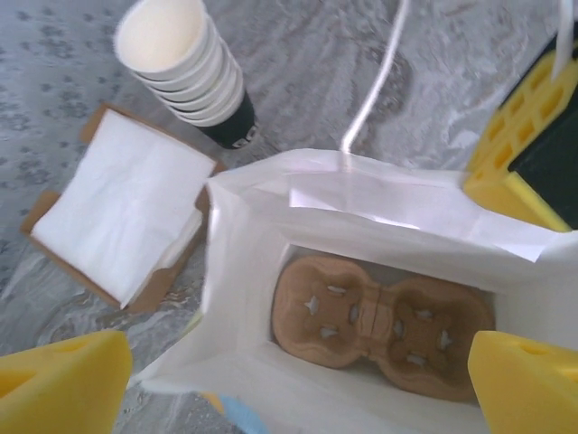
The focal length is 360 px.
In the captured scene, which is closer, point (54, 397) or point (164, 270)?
point (54, 397)

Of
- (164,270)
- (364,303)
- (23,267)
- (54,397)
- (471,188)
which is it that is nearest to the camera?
(54,397)

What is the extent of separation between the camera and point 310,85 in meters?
0.482

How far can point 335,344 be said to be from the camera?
14.63 inches

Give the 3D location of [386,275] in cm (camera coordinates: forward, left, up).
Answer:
(37.6, -9.9, -6.1)

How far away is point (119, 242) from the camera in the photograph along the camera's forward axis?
44.1cm

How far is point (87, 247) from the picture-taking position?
45.0 cm

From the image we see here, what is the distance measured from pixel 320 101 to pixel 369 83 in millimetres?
68

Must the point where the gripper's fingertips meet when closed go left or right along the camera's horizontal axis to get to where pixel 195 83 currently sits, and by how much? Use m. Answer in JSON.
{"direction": "left", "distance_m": 0.092}

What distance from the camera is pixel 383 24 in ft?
1.572

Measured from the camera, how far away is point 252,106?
1.464 feet

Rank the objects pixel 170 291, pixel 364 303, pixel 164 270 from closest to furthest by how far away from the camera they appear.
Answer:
1. pixel 364 303
2. pixel 164 270
3. pixel 170 291

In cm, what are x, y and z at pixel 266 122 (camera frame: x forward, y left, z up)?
(48.4, 3.6, 13.0)

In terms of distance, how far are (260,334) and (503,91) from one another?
15.68 inches

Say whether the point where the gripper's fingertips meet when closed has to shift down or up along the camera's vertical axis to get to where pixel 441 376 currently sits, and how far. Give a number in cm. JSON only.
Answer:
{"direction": "down", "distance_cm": 12.0}

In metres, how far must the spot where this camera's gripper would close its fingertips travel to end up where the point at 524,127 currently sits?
0.111

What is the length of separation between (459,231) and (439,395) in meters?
0.230

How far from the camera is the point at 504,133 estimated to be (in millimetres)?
140

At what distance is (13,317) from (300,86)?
0.523m

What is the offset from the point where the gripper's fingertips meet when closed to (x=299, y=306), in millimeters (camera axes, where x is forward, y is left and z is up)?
(305, -5, -64)

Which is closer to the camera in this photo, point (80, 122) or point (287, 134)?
point (287, 134)

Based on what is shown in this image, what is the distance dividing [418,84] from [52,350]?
47.0 cm

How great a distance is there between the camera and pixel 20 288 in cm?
51.1

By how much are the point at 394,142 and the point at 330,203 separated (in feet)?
0.929

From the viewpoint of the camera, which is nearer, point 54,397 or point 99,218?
point 54,397

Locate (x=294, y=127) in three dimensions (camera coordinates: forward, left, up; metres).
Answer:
(0.472, -0.002, 0.119)

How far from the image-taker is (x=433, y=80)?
0.444m
